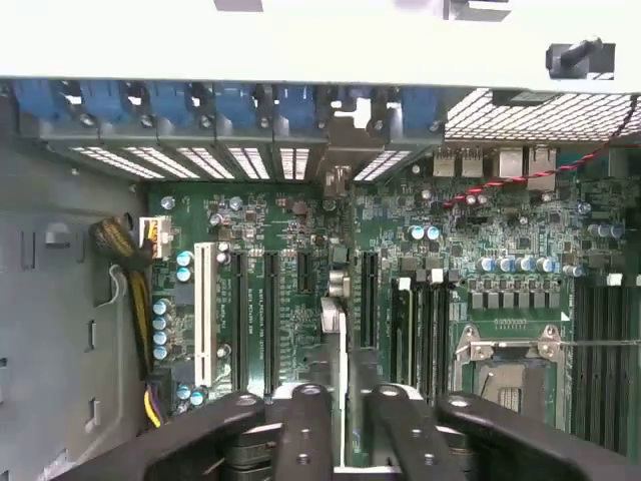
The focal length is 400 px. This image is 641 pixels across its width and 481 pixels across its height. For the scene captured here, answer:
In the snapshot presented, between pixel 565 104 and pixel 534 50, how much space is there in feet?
0.238

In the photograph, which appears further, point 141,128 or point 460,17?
point 460,17

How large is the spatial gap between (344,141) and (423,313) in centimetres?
14.3

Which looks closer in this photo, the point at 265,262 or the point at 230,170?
the point at 230,170

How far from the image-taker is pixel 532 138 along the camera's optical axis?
21.6 centimetres

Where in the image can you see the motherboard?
(491, 229)

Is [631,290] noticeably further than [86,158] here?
Yes

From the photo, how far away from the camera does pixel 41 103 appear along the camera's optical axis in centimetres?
12.5

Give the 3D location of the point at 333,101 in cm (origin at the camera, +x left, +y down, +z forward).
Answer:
(-0.5, -5.1, 13.9)

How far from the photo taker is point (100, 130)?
0.136 m

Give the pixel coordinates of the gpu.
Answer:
(338, 352)

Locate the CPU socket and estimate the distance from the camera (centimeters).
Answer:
(506, 352), 25.7 centimeters

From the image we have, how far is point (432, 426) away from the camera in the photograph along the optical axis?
8.8 centimetres

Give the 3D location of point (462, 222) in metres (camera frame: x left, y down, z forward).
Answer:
(-0.092, -0.014, 0.254)

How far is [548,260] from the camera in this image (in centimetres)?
25.2

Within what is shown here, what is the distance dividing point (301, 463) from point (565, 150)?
0.243 meters

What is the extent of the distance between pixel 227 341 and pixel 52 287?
0.363ft

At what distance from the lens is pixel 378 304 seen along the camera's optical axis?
0.251 meters

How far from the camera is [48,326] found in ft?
0.508

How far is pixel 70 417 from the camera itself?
170mm
